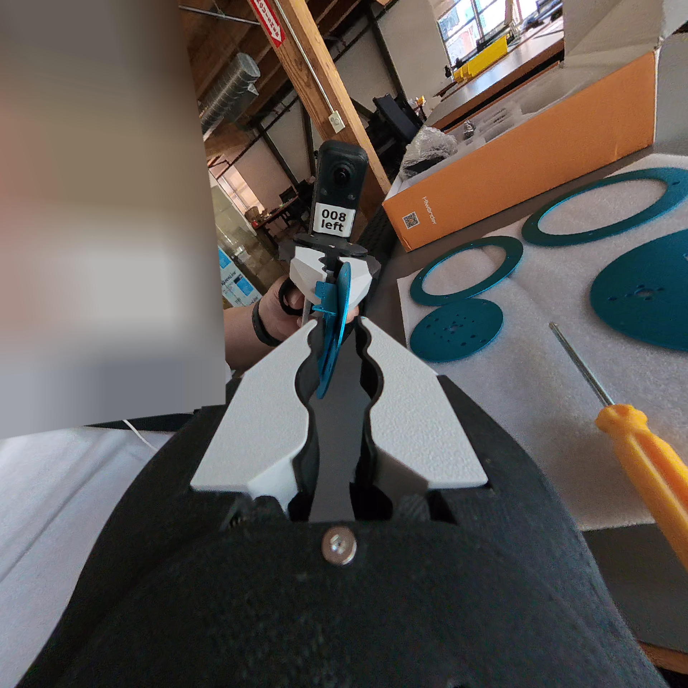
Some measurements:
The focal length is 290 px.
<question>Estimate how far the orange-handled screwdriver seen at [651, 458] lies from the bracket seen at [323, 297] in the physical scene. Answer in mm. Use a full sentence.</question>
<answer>The estimated distance from the orange-handled screwdriver seen at [651, 458] to the bracket seen at [323, 297] is 157 millimeters.</answer>
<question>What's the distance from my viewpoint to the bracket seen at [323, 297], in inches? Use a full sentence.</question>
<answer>Relative to the camera, the bracket seen at [323, 297] sits at a depth of 6 inches.</answer>
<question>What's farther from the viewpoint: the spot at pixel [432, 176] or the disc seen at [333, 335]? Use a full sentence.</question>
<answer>Ranking the spot at pixel [432, 176] and the disc seen at [333, 335] by depth, the farther comes out as the spot at pixel [432, 176].</answer>
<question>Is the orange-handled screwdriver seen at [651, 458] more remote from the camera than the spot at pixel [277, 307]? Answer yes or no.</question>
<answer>no</answer>
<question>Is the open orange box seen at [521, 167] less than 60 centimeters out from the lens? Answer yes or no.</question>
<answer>yes</answer>
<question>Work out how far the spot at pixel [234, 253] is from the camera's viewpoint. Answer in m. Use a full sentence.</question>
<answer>The spot at pixel [234, 253] appears at a camera distance of 3.26 meters.</answer>
